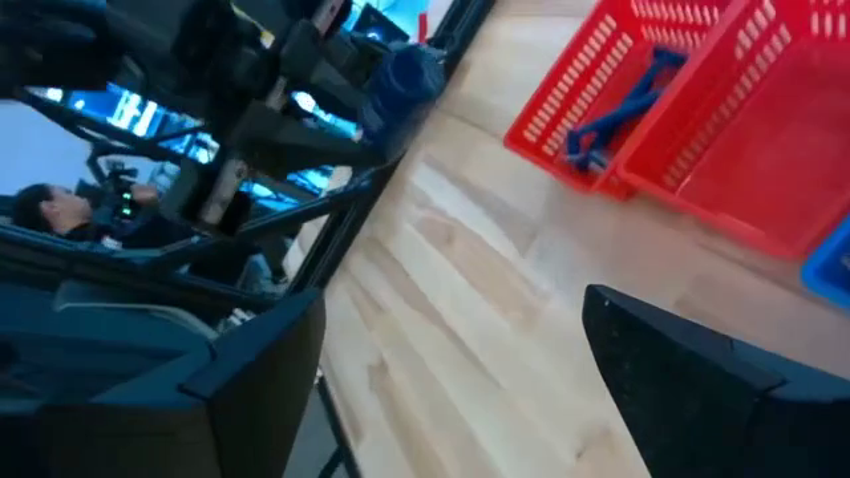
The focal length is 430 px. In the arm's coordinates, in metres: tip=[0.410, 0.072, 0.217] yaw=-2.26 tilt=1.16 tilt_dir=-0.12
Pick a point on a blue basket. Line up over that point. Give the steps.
Blue basket: at (828, 264)
Going straight down, the gripper lands at: (765, 405)
Offset right in the image ≈ 0.054 m
Offset up in the image ≈ 0.047 m
Image right, in the arm's axes = (cos(yaw), sin(yaw)) = (cos(-2.26), sin(-2.26)) = (-0.636, -0.772)
Image up, in the arm's axes = (-sin(yaw), cos(yaw)) = (0.772, -0.636)
Move = offset right × image right + offset up × image up = 0.054 × (-0.636, -0.772) + 0.047 × (0.772, -0.636) = (0.002, -0.072) m
Goal = tip + move = (0.410, 0.072) + (0.002, -0.072) = (0.412, 0.000) m
Length of the move = √(0.002² + (-0.072)²) = 0.072 m
Lined up to begin with (within 0.02 m)? 0.072 ≥ 0.02, so no
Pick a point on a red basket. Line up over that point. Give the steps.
Red basket: at (600, 67)
Going straight down, the gripper lands at: (765, 405)
Offset right in the image ≈ -0.022 m
Offset up in the image ≈ 0.276 m
Image right, in the arm's axes = (cos(yaw), sin(yaw)) = (cos(-2.26), sin(-2.26)) = (-0.636, -0.772)
Image up, in the arm's axes = (-sin(yaw), cos(yaw)) = (0.772, -0.636)
Move = offset right × image right + offset up × image up = -0.022 × (-0.636, -0.772) + 0.276 × (0.772, -0.636) = (0.227, -0.159) m
Goal = tip + move = (0.410, 0.072) + (0.227, -0.159) = (0.637, -0.087) m
Length of the move = √(0.227² + (-0.159)²) = 0.277 m
Lined up to begin with (within 0.02 m)? 0.277 ≥ 0.02, so no
